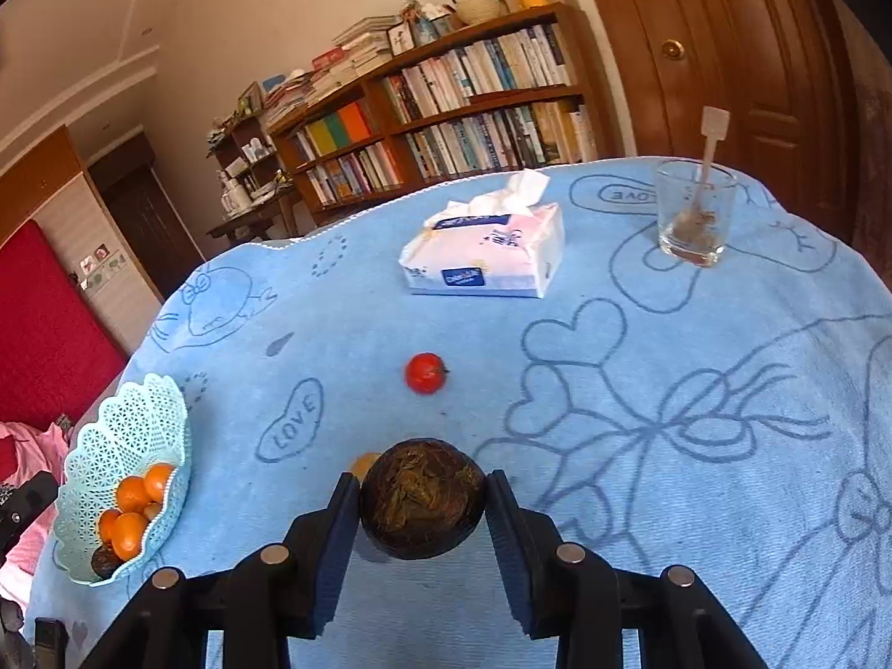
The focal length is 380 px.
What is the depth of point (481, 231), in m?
0.278
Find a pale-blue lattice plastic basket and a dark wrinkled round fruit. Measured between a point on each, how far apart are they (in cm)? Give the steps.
Pale-blue lattice plastic basket: pixel (137, 422), depth: about 32.1 cm
Dark wrinkled round fruit: pixel (423, 509), depth: about 10.7 cm
Gap in the image plane: about 30.6 cm
Depth gap = 32.1 - 10.7 = 21.4 cm
Straight-line distance = sqrt(gap in the image plane^2 + depth gap^2) = sqrt(30.6^2 + 21.4^2) = 37.3 cm
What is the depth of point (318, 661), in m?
0.150
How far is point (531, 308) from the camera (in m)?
0.269
